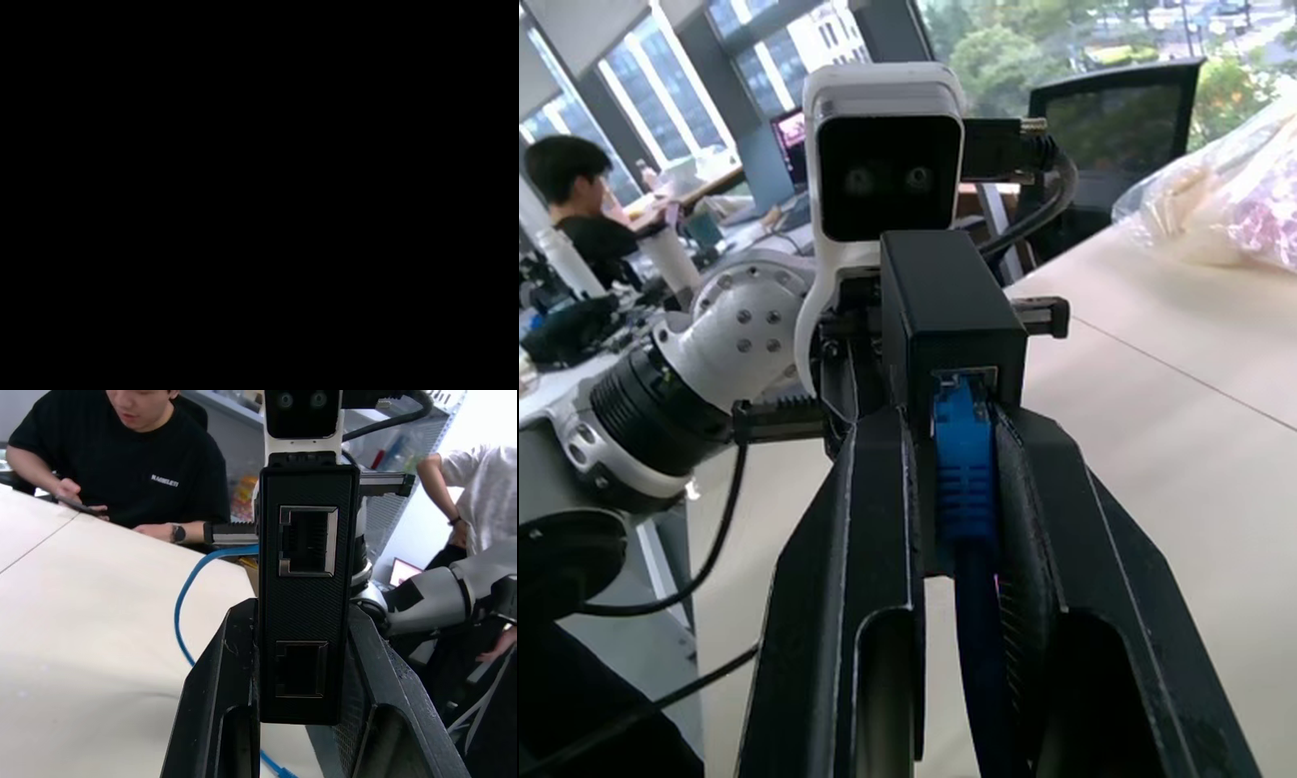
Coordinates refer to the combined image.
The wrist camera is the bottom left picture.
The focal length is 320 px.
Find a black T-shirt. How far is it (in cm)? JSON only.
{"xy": [133, 459], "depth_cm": 84.6}
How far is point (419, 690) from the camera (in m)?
0.061
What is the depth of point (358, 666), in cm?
6.5
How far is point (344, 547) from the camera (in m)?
0.071
